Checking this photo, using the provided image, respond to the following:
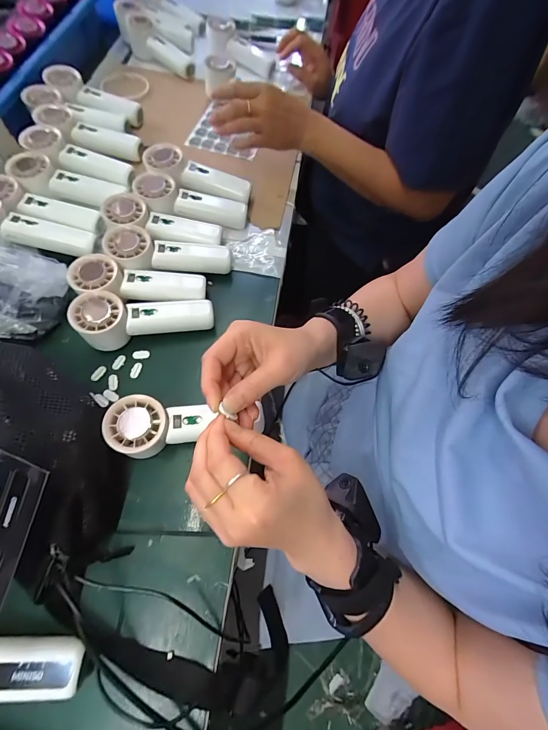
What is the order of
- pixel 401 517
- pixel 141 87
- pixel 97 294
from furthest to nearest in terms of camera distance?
pixel 141 87, pixel 97 294, pixel 401 517

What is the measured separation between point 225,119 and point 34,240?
318 mm

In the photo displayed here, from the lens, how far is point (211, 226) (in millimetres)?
447

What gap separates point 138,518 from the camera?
327 mm

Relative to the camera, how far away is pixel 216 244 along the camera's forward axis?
437mm

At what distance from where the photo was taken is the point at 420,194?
49.8 cm

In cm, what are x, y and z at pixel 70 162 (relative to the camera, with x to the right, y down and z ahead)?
(-30.4, -30.3, 47.5)

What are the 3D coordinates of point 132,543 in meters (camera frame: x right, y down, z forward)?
(-0.142, 0.178, 0.317)

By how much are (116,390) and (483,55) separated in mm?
577

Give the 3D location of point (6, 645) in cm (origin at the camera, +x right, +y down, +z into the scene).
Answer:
(-22.0, 23.1, 26.1)

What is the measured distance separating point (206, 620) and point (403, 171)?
63.0 centimetres

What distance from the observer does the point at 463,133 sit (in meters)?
0.442

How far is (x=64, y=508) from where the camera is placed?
274 millimetres

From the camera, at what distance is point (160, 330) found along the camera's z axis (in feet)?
1.287

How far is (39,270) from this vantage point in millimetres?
357

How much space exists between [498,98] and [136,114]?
550 mm

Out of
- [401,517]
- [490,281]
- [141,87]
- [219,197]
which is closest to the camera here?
[490,281]

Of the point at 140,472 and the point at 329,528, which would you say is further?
the point at 140,472

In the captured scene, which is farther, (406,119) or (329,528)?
(406,119)

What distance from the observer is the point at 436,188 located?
505mm

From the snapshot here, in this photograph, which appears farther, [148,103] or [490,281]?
[148,103]

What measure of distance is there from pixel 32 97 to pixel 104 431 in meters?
0.575

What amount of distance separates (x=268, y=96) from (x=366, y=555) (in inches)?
23.28
